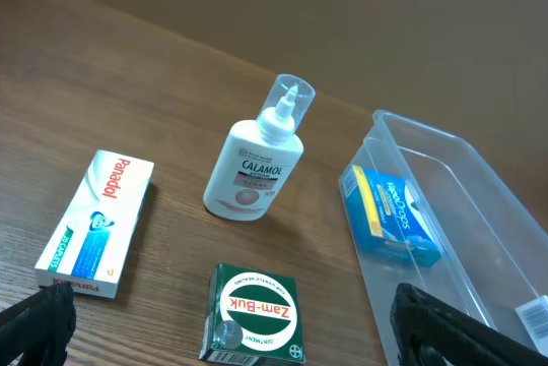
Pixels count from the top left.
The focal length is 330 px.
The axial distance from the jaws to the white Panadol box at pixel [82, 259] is 3.9 inches.
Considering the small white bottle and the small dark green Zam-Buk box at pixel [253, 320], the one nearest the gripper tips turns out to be the small dark green Zam-Buk box.
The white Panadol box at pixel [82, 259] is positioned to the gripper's left.
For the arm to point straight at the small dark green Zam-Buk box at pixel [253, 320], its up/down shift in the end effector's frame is 4.2 inches down.
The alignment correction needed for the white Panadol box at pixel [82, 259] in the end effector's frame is 3.9 inches left and 2.6 inches down.
